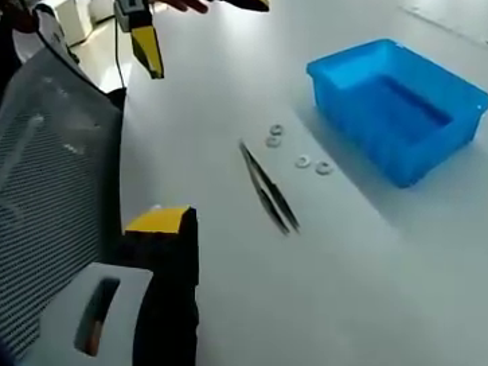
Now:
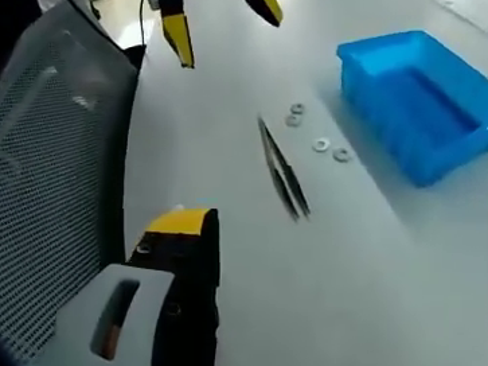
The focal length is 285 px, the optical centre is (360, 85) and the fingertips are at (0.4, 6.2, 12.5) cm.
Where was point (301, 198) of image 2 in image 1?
[288, 213]
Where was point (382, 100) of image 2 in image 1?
[357, 110]
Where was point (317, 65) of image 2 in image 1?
[292, 85]
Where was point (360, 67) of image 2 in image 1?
[331, 82]
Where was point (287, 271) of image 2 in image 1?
[282, 282]
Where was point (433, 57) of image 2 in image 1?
[402, 62]
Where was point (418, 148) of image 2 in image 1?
[397, 151]
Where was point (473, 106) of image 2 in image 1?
[446, 104]
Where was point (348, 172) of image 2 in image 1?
[332, 184]
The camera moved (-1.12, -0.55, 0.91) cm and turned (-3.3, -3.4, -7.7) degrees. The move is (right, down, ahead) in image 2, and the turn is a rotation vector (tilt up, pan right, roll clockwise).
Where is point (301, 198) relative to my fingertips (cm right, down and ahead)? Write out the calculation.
Match in image 1: (288, 213)
Lens distortion: too large to triangulate
Depth ≈ 21.3 cm
Right of the camera ≈ -4.8 cm
Down from the camera ≈ 9.0 cm
Offset = (right, down, depth) − fingertips = (-4.8, 9.0, 21.3) − (0.4, 6.2, 12.5) = (-5.2, 2.8, 8.8) cm
Is that point where the fingertips would close? no
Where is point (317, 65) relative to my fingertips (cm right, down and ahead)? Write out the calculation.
Match in image 1: (292, 85)
Lens distortion: small
Corrected for the turn = (292, 85) rotated by (3.3, 3.4, 7.7) degrees = (311, 61)
Parallax in x = 311 − 317 = -6 px, too small to triangulate
Depth ≈ 36.3 cm
Right of the camera ≈ -5.4 cm
Down from the camera ≈ -2.7 cm
Offset = (right, down, depth) − fingertips = (-5.4, -2.7, 36.3) − (0.4, 6.2, 12.5) = (-5.8, -8.9, 23.8) cm
Is that point where the fingertips would close? no
